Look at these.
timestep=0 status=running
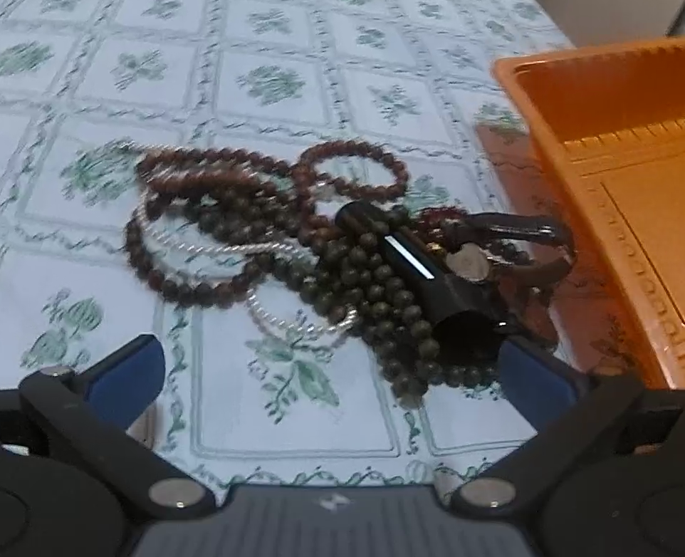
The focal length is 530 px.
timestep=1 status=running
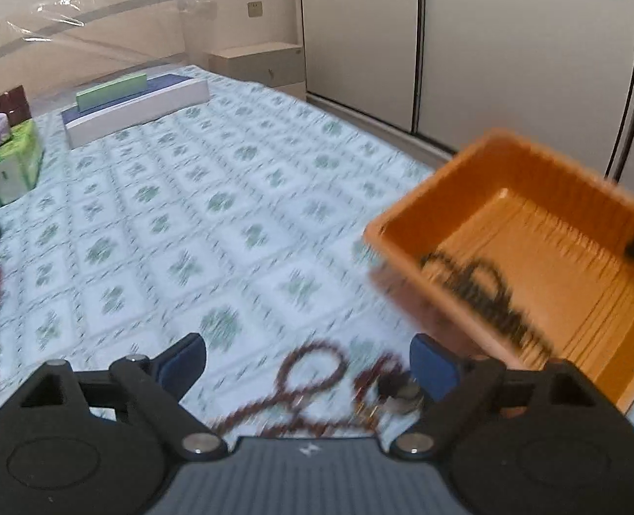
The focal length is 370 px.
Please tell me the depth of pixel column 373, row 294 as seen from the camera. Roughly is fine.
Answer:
Around 34cm.
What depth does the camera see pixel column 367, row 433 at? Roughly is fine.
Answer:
Around 24cm.
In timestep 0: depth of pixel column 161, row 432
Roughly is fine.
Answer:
Around 17cm.
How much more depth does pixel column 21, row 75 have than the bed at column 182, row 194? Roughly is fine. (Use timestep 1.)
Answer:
Around 60cm.
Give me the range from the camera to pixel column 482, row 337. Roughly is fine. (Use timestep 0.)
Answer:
Around 22cm.
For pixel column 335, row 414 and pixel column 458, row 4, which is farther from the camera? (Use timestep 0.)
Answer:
Pixel column 458, row 4.
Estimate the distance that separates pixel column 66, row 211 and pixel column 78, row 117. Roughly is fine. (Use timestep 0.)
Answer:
Around 8cm.
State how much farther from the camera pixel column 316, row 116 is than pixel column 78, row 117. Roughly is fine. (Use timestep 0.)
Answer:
Around 6cm.
